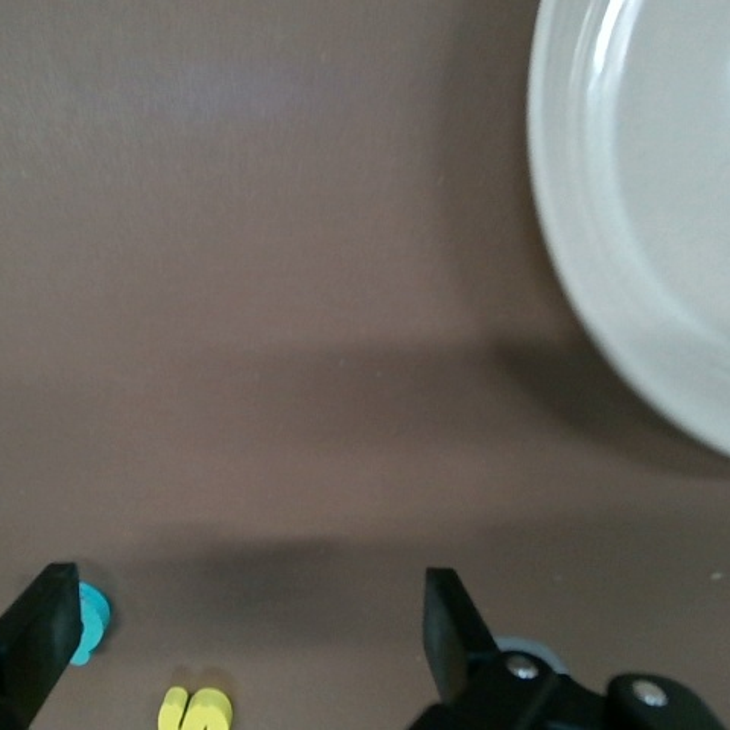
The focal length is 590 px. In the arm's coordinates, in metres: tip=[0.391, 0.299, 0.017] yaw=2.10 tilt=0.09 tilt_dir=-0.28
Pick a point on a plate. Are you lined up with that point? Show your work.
Plate: pixel (654, 92)
Going straight down, the gripper lands at: (267, 536)
Offset right in the image ≈ 0.105 m
Offset up in the image ≈ 0.130 m
Image right, in the arm's axes = (cos(yaw), sin(yaw)) = (cos(2.10), sin(2.10)) = (-0.505, 0.863)
Image up, in the arm's axes = (-sin(yaw), cos(yaw)) = (-0.863, -0.505)
Move = offset right * image right + offset up * image up = 0.105 * (-0.505, 0.863) + 0.130 * (-0.863, -0.505) = (-0.165, 0.025) m
Goal = tip + move = (0.391, 0.299) + (-0.165, 0.025) = (0.226, 0.324) m
Length of the move = sqrt((-0.165)^2 + 0.025^2) = 0.167 m
Lined up (within 0.02 m)? 0.167 >= 0.02, so no
